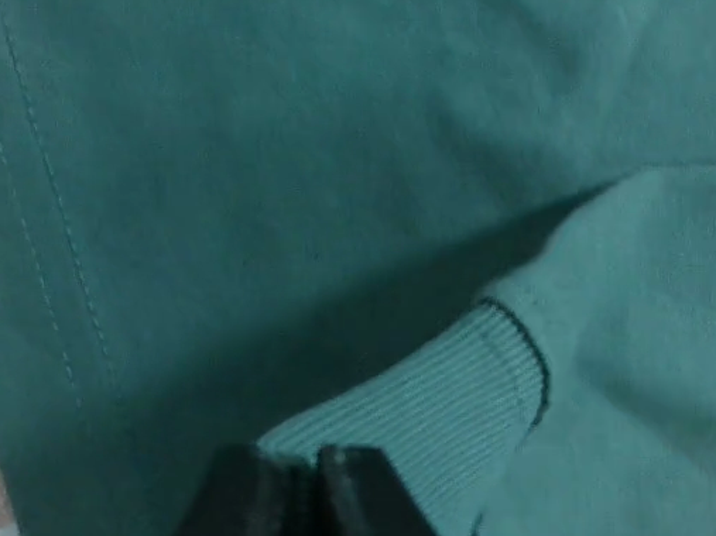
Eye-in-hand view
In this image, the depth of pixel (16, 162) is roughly 18.6 cm.
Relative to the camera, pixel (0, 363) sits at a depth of 18.8 cm.
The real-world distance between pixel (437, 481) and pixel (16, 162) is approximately 7.8 cm.
